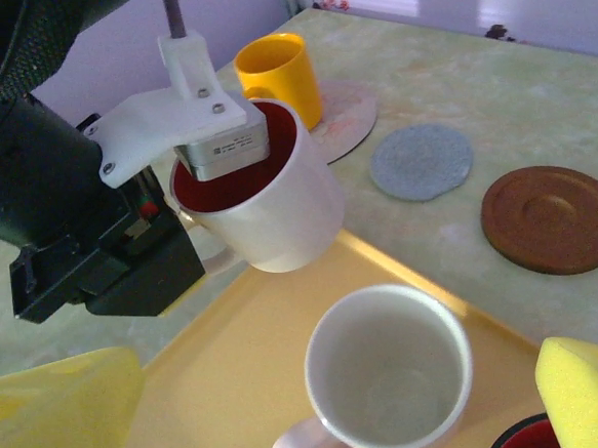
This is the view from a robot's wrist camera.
(1) On the screen, to get to the plain white mug, which vertical direction does the brown coaster located at (554, 218) need to take?
Solution: Down.
(2) camera fixed. does the plain white mug move left or right to get centred horizontally?
Solution: Left.
(3) The grey coaster located at (421, 160) is where the brown coaster located at (554, 218) has to end up. Which way does it move, left or right?
Solution: Left.
(4) In the frame, is the plain white mug to the right or to the left of the yellow cup?
Solution: Right.
(5) Horizontally in the photo, is the path from the pale coaster located at (348, 122) to the brown coaster located at (554, 218) to the right or to the left?
Solution: Right.
(6) Which direction on screen, down or up, brings the pale coaster located at (348, 122) to the brown coaster located at (554, 218)?
Solution: Down.
